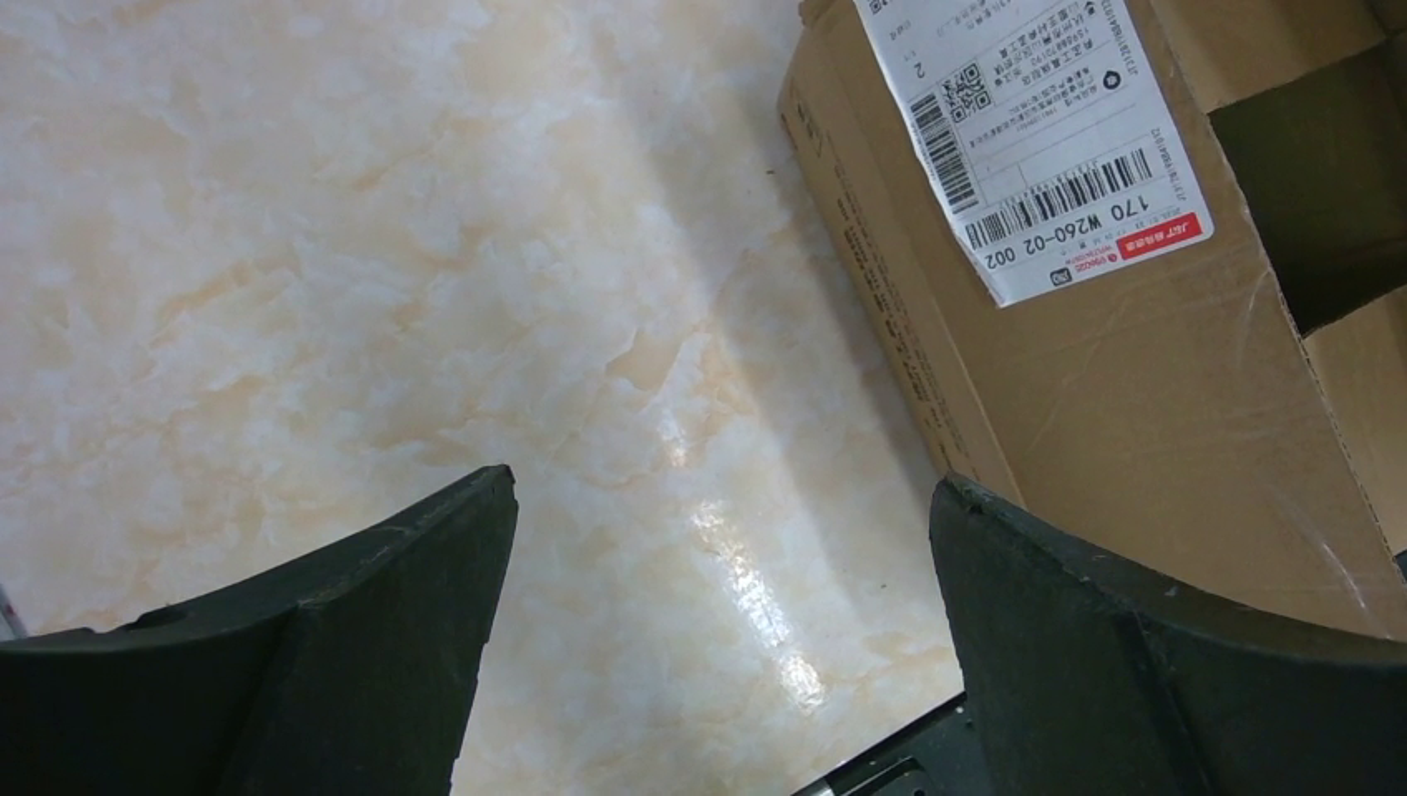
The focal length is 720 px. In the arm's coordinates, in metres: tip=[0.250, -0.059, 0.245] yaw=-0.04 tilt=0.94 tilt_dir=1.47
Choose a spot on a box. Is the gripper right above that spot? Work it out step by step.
Box: pixel (1130, 382)
Going straight down, the gripper lands at: (677, 464)
Offset right in the image ≈ 0.139 m
Offset up in the image ≈ 0.031 m
Image right, in the arm's axes = (cos(yaw), sin(yaw)) = (cos(-0.04), sin(-0.04)) = (0.999, -0.040)
Image up, in the arm's axes = (-sin(yaw), cos(yaw)) = (0.040, 0.999)
Move = offset right × image right + offset up × image up = 0.139 × (0.999, -0.040) + 0.031 × (0.040, 0.999) = (0.140, 0.025) m
Target = tip + move = (0.250, -0.059) + (0.140, 0.025) = (0.390, -0.034) m
Length of the move = √(0.140² + 0.025²) = 0.142 m
Lined up (within 0.02 m)? 0.142 ≥ 0.02, so no
